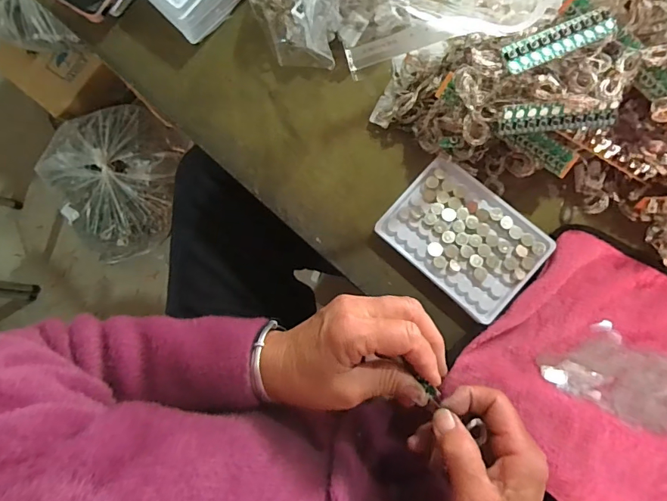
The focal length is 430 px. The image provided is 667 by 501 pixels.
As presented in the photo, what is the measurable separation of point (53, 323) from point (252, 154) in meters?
0.23

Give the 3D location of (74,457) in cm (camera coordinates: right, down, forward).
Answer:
(-11.6, 9.3, 19.1)

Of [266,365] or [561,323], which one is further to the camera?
[561,323]

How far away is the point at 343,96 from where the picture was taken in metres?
0.43

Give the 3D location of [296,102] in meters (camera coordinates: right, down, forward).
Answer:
(-0.038, -0.151, 0.433)

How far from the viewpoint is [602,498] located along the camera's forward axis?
0.34m

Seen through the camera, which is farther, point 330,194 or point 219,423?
point 330,194

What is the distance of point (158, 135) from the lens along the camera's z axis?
1068 millimetres

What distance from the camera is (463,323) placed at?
373mm

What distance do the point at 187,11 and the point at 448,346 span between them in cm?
39.7

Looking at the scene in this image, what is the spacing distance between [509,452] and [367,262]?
0.19 m

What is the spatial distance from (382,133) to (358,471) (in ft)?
1.01

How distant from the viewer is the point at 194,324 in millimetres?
341

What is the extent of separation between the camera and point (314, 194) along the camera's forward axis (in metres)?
0.41

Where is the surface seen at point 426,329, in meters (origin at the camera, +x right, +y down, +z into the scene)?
(0.068, 0.058, 0.311)

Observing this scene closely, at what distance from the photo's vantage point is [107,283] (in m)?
1.14

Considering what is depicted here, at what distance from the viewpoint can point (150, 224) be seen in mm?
1051

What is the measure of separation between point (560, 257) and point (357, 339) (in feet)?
0.67

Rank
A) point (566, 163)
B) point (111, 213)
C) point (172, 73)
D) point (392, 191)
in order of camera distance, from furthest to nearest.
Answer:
point (111, 213) > point (172, 73) > point (392, 191) > point (566, 163)

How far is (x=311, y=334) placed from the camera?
294 millimetres

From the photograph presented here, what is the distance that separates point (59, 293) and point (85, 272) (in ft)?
0.36

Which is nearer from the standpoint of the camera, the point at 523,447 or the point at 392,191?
the point at 523,447

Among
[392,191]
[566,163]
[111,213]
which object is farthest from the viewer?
[111,213]
